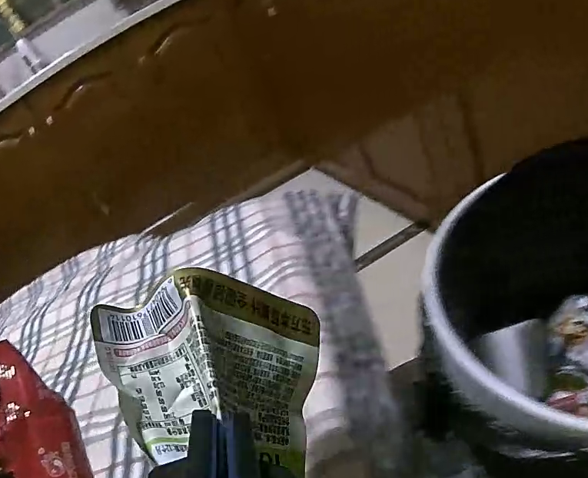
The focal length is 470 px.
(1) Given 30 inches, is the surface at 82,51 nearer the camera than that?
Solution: no
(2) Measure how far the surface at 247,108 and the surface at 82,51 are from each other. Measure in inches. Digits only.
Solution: 23.1
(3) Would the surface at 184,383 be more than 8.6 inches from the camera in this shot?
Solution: no
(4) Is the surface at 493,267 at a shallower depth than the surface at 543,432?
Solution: no
